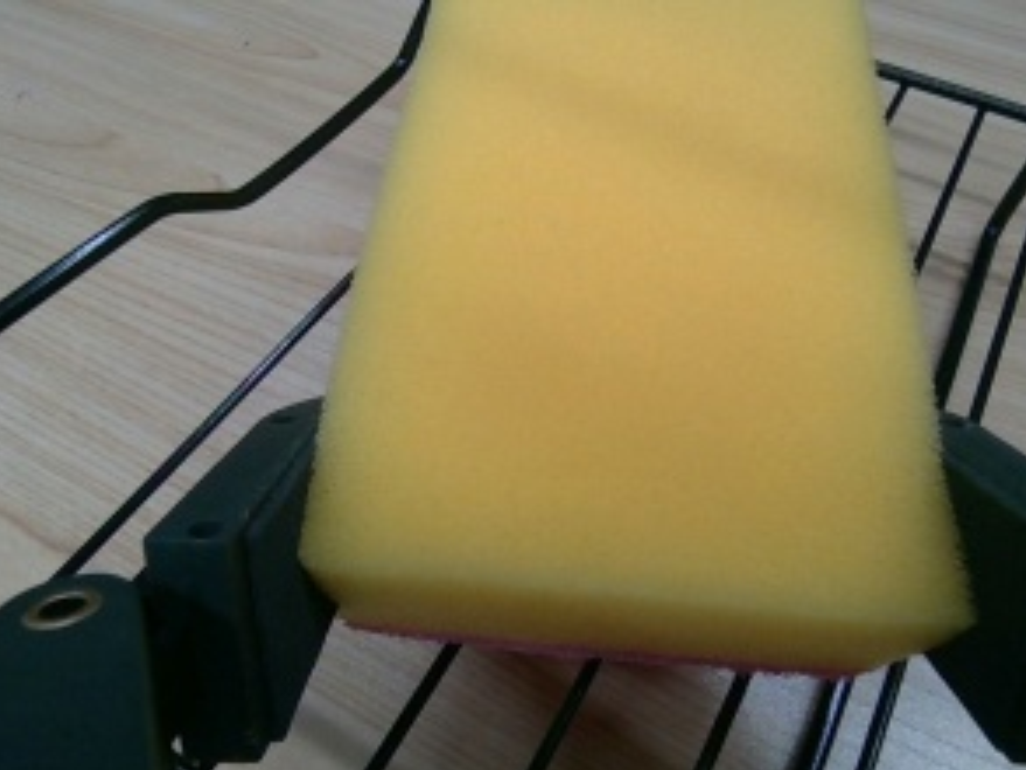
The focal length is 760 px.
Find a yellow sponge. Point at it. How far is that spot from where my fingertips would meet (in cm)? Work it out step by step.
Where the fingertips would meet: pixel (605, 463), depth ≈ 11.2 cm
Yellow sponge: pixel (632, 481), depth ≈ 7.6 cm
Ahead = object depth − fingertip depth = 7.6 − 11.2 = -3.6 cm
Right of the fingertips ≈ 0.0 cm
Down from the fingertips ≈ 0.0 cm
Distance = √(ahead² + right² + down²) = √((-3.6)² + 0.0² + 0.0²) = 3.6 cm
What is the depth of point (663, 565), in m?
0.073
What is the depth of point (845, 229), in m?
0.090
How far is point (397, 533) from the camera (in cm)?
7.5
